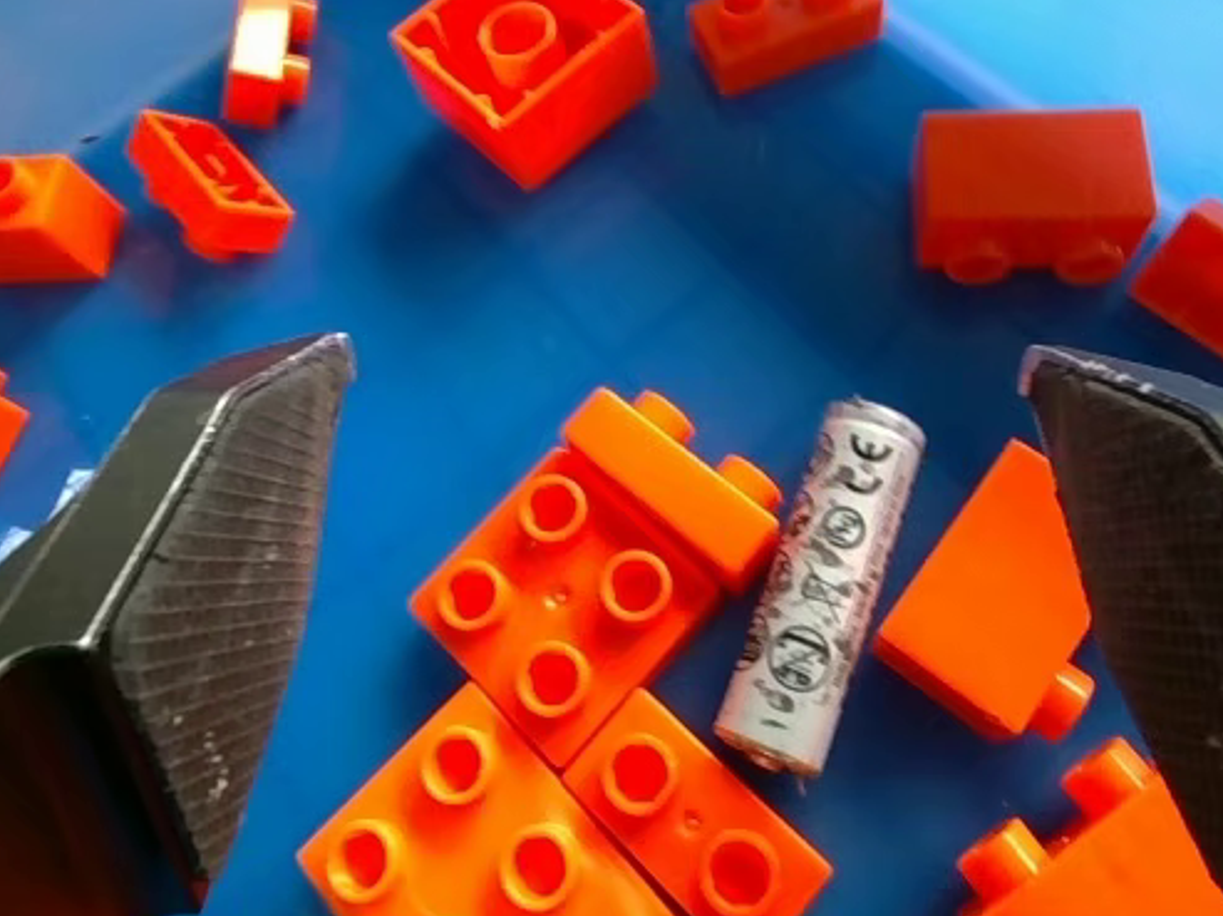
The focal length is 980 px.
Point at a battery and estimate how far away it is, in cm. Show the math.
Position in the image: (814, 584)
Edges: (763, 763), (885, 409)
Apparent size = √((885 − 763)² + (763 − 409)²) = 374 px
True size ≈ 4.8 cm
Depth = focal length × true size ÷ apparent size = 980 × 4.8 ÷ 374 = 12.6 cm
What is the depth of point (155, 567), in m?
0.061
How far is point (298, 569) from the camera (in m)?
0.085
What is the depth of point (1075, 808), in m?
0.116
